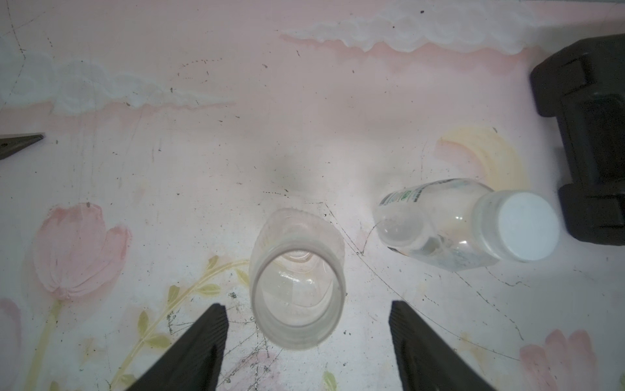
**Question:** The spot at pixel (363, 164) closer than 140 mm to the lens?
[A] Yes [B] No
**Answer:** B

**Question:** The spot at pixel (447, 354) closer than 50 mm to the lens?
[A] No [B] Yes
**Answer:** A

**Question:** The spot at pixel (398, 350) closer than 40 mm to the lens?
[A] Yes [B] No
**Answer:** B

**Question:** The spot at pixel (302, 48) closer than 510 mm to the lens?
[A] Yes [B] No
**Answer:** A

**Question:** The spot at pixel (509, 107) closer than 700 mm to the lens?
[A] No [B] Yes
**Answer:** B

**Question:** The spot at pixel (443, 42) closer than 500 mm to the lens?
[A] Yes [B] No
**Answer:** A

